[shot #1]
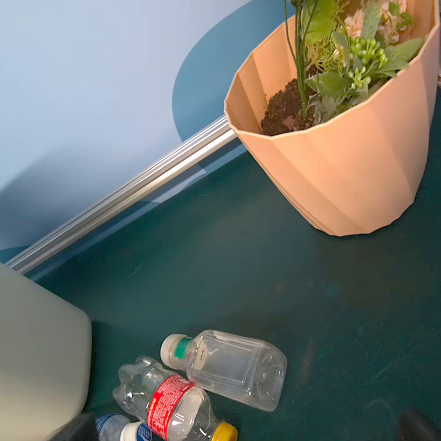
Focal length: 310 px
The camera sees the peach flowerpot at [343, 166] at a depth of 27 cm.
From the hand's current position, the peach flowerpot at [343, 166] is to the right.
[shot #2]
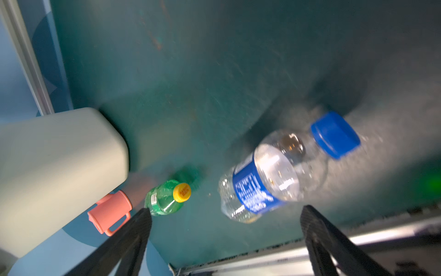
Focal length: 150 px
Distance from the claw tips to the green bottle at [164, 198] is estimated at 25 cm.
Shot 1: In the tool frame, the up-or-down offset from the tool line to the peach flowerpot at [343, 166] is 3 cm up.
